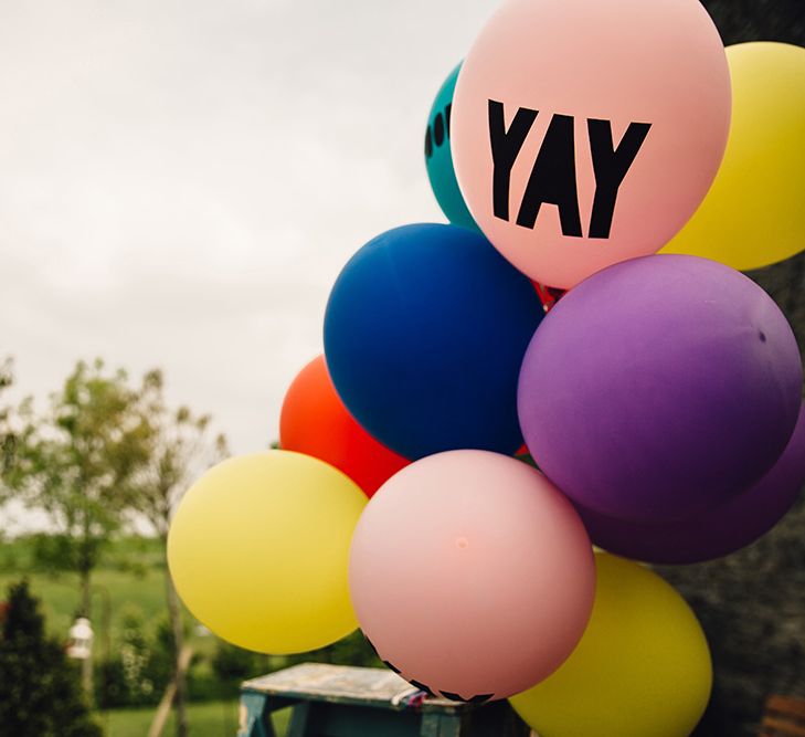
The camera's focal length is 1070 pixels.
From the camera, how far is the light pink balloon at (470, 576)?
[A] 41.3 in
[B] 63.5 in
A
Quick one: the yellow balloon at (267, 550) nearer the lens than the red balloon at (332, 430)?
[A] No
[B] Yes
B
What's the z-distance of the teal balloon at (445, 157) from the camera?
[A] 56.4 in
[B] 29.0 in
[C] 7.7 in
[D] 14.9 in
A
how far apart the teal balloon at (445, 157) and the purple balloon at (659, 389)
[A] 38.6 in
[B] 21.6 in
B
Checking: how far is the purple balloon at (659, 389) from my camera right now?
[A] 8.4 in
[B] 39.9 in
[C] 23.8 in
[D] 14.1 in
B
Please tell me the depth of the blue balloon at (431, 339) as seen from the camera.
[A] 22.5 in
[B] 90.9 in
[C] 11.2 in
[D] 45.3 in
D
